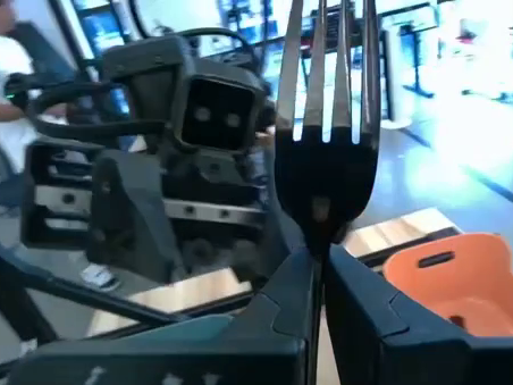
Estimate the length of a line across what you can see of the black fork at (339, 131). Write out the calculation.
Physical size ≈ 2.6 cm
Edge pixels: (276, 131), (379, 131)
Size in pixels = 379 − 276 = 103 px
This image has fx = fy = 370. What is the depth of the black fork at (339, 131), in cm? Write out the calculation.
Depth = focal length × physical size ÷ size in pixels = 370 × 2.6 ÷ 103 = 9.3 cm
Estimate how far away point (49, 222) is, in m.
0.19
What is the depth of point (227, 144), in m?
0.23
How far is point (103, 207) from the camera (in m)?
0.18
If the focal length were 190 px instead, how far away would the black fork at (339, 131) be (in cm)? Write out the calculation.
Depth = focal length × physical size ÷ size in pixels = 190 × 2.6 ÷ 103 = 4.8 cm
